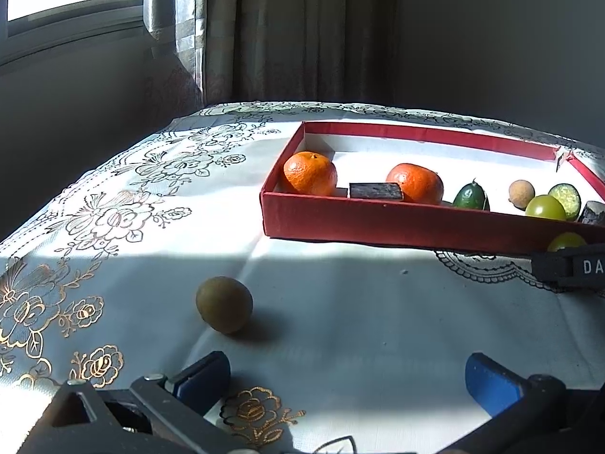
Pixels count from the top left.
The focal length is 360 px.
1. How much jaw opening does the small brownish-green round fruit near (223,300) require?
Somewhere near 29 millimeters.
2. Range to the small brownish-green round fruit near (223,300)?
160 millimeters from the camera.
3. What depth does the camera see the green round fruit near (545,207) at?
Roughly 243 millimeters from the viewpoint.
